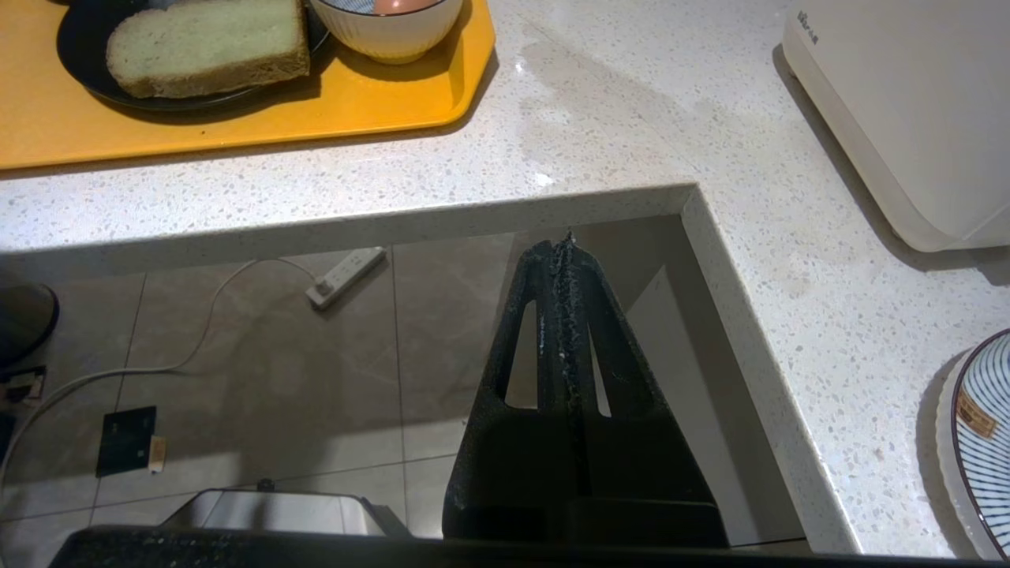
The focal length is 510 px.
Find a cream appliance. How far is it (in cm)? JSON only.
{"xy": [899, 61], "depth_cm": 31.3}
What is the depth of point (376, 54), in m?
0.372
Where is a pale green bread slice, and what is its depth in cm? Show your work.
Location: (208, 46)
Edges: (105, 57), (304, 35)
Span in pixels = sqrt((304 - 105)**2 + (57 - 35)**2) = 200 px
Real span ~ 14.6 cm
Distance = focal length * real span / span in pixels = 510 * 14.6 / 200 = 37.2 cm
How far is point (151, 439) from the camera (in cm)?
110.2
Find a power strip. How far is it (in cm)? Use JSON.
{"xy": [363, 265], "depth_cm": 130.0}
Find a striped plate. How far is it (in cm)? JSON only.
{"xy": [973, 415], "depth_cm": 27.3}
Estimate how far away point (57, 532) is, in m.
1.002
